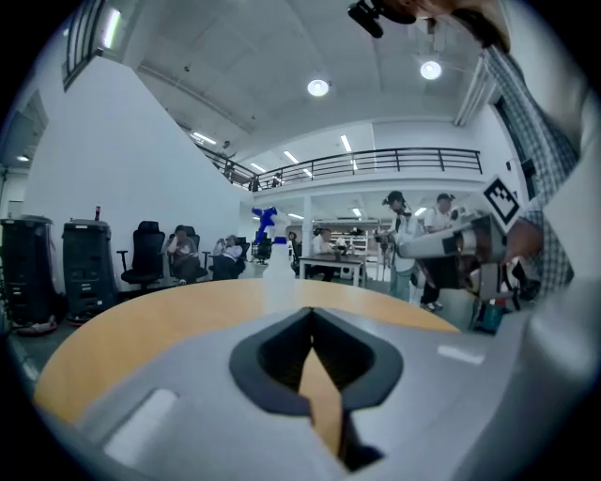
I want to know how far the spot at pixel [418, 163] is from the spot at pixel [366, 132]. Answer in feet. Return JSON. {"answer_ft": 7.8}
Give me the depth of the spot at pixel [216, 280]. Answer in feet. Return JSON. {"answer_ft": 5.6}
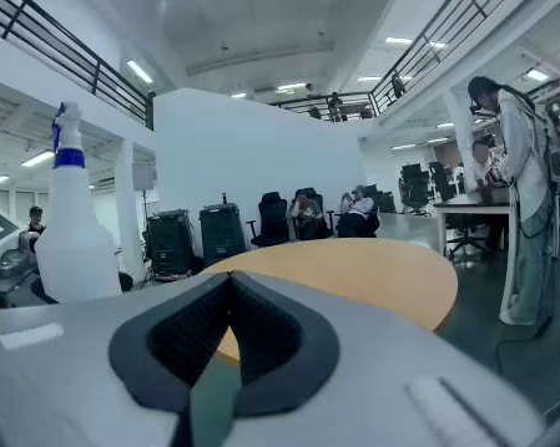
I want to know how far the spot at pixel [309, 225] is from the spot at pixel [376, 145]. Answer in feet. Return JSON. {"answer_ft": 14.2}
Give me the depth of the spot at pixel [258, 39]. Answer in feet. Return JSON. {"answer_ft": 11.9}
